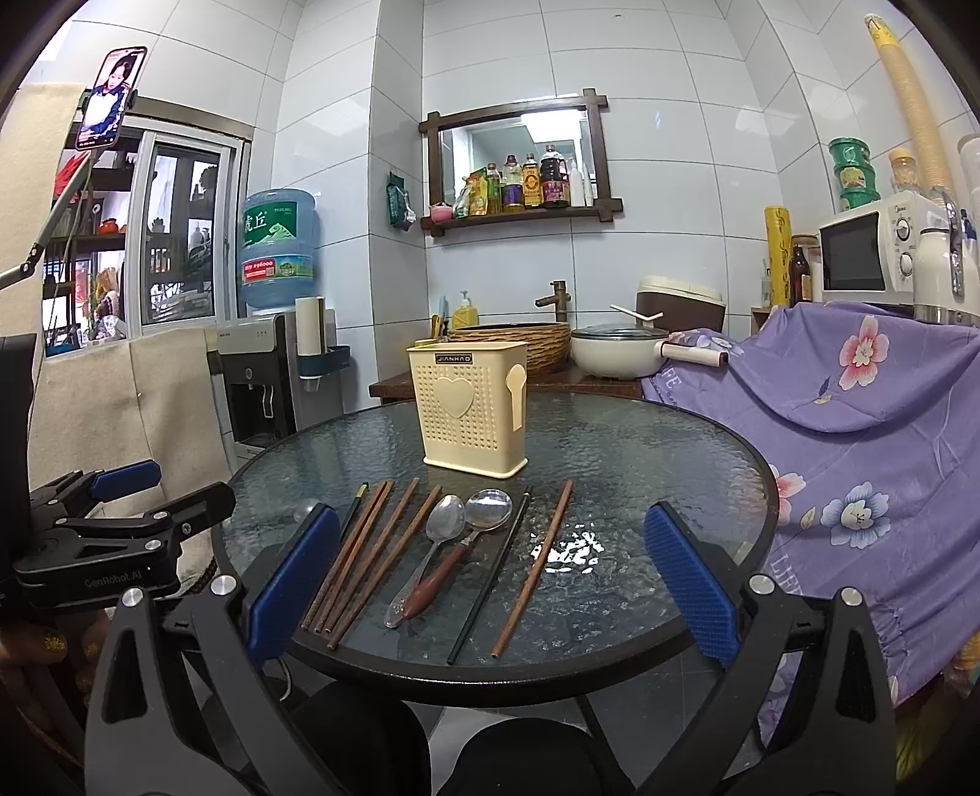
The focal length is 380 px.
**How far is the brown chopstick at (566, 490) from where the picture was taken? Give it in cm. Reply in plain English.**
The distance between the lens and the brown chopstick at (566, 490) is 38.8 cm.

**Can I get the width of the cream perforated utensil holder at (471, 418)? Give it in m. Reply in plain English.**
The estimated width of the cream perforated utensil holder at (471, 418) is 0.138 m.

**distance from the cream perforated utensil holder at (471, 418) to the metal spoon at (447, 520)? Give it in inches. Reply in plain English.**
distance from the cream perforated utensil holder at (471, 418) to the metal spoon at (447, 520) is roughly 5.8 in

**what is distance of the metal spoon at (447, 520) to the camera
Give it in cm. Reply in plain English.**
The z-distance from the camera to the metal spoon at (447, 520) is 32.6 cm.

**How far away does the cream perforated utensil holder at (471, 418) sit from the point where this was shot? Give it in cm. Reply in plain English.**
The range from the camera to the cream perforated utensil holder at (471, 418) is 44.5 cm.

